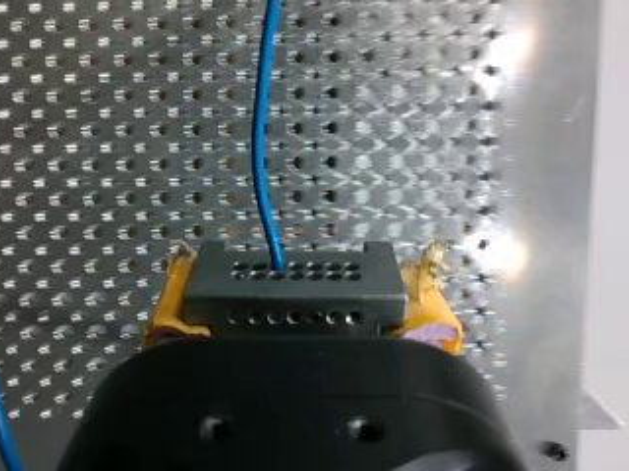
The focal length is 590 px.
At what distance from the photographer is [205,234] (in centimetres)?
34.8

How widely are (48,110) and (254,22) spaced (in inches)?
5.16

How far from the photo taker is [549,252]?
35.1cm

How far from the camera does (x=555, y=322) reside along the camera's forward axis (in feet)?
1.163

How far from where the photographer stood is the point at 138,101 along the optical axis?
0.341m

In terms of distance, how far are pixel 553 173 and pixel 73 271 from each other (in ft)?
0.945

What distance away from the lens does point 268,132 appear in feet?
1.130

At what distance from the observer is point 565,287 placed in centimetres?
35.3

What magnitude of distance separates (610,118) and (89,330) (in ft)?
1.089

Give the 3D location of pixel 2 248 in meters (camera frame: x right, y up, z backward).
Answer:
(-0.186, -0.008, -0.347)

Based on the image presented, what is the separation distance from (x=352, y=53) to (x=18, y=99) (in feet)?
0.648

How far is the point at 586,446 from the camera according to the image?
14.85 inches

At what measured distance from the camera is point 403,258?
352 mm

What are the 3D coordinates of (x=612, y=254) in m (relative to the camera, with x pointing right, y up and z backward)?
(0.176, -0.011, -0.358)

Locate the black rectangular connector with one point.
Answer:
[287,285]
